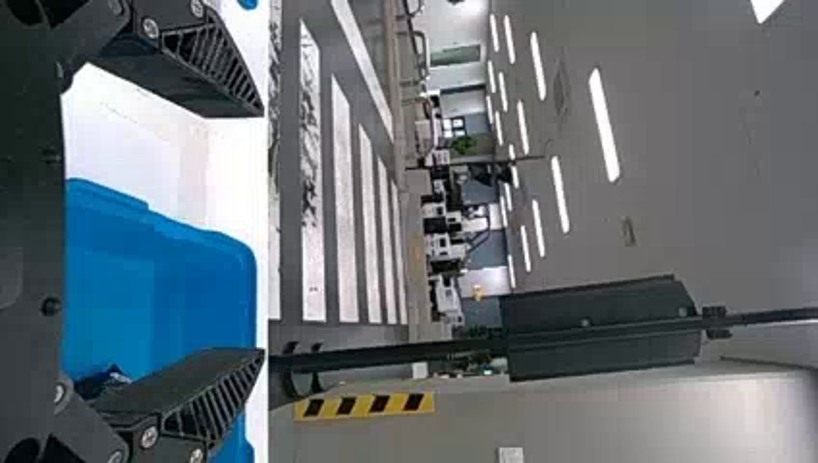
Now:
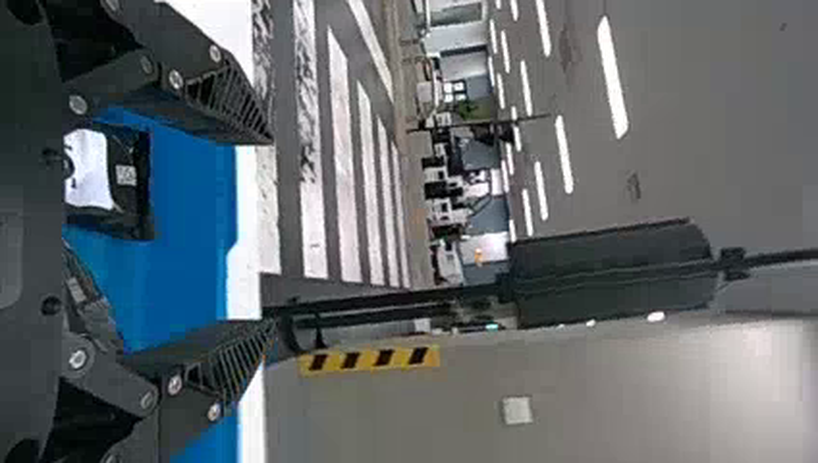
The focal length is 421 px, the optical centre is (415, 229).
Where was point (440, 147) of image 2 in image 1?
[439, 183]
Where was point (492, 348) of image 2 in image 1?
[488, 395]
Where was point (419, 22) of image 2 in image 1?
[420, 62]
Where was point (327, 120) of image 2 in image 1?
[328, 165]
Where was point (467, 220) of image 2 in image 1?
[466, 255]
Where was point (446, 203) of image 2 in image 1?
[445, 238]
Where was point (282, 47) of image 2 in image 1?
[289, 99]
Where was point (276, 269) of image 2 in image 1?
[276, 314]
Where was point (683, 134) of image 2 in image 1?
[672, 182]
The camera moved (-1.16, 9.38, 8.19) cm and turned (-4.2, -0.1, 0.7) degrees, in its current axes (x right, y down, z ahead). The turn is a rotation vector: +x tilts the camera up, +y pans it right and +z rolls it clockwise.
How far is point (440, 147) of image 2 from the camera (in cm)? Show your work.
Match in image 1: (439, 183)
Lens distortion: small
Without the rotation = (439, 183) rotated by (4.2, 0.1, -0.7) degrees = (439, 151)
Parallax in y = 151 - 147 = 4 px, too small to triangulate
Depth ≈ 878.8 cm
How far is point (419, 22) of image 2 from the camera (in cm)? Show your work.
Match in image 1: (420, 62)
Lens distortion: small
Without the rotation = (420, 62) rotated by (4.2, 0.1, -0.7) degrees = (419, 25)
Parallax in y = 25 - 22 = 3 px, too small to triangulate
Depth ≈ 814.3 cm
